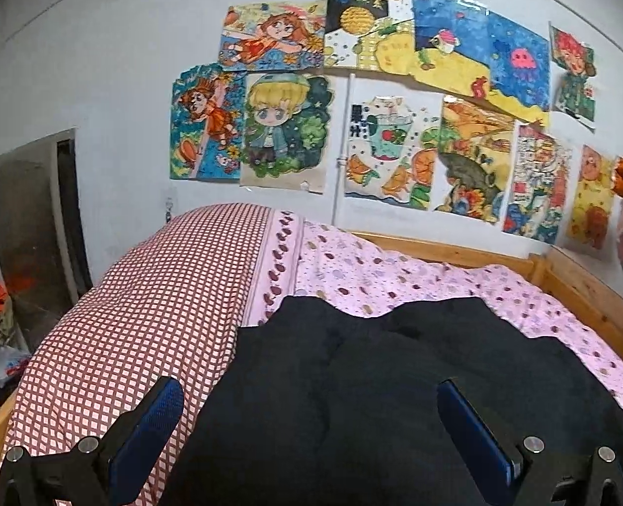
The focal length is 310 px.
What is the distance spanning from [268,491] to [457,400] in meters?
0.125

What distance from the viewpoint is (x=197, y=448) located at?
0.156 m

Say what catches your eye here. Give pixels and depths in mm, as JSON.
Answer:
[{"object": "red-checked cover", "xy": [151, 314], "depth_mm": 314}, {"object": "pink dotted sheet", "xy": [419, 278], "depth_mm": 642}, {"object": "black garment", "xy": [365, 419], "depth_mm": 186}]

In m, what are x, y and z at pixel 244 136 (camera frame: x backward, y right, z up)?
(-0.851, -0.195, 0.349)

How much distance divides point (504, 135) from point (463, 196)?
25.1cm

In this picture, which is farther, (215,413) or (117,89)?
(117,89)

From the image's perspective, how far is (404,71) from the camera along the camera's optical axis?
73.8cm

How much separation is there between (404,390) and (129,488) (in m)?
0.201

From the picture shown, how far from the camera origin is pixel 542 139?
0.749m

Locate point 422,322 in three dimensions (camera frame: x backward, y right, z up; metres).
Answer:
(-0.300, 0.116, -0.070)

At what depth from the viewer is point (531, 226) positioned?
0.855 meters

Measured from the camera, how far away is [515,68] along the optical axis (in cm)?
68.2

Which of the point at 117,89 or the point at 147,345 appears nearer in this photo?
the point at 147,345

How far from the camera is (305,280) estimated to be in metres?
0.515

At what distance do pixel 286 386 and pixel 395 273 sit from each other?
470 mm

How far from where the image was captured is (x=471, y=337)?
26.1cm

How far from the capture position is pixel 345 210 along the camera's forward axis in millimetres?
908
